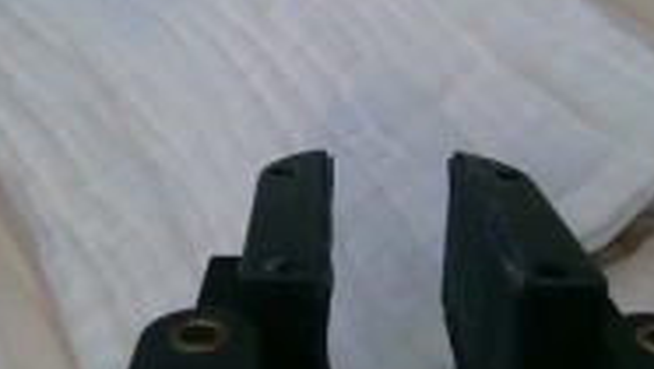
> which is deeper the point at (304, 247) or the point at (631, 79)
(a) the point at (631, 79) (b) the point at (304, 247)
a
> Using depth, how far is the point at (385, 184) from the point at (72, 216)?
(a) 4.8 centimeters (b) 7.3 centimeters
b
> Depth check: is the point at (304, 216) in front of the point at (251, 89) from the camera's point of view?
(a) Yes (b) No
a
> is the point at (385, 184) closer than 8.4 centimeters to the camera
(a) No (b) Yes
a
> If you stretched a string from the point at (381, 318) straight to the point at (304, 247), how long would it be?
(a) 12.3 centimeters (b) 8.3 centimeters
b
